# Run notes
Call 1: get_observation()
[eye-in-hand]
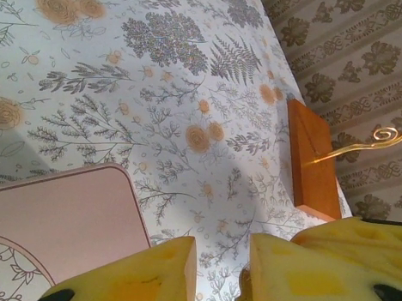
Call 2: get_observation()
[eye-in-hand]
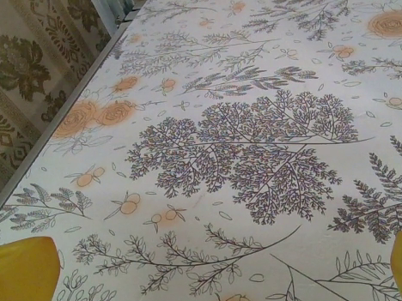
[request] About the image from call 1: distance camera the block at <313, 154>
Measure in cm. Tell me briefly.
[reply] The block at <313, 154> is at a depth of 60.0 centimeters.
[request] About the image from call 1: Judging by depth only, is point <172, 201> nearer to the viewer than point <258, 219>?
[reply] Yes
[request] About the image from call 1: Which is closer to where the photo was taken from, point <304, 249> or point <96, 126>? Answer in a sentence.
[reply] When point <304, 249> and point <96, 126> are compared by distance to the camera, the closer is point <304, 249>.
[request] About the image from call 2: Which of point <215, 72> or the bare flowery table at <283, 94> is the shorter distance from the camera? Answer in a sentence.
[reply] The nearer to the camera, of point <215, 72> and the bare flowery table at <283, 94>, is the bare flowery table at <283, 94>.
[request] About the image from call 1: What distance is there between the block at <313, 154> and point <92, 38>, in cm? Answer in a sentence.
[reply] distance from the block at <313, 154> to point <92, 38> is roughly 41.8 centimeters
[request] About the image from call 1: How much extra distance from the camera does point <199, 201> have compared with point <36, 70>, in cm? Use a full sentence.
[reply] The depth of point <199, 201> minus the depth of point <36, 70> comes out to 8.7 centimeters.
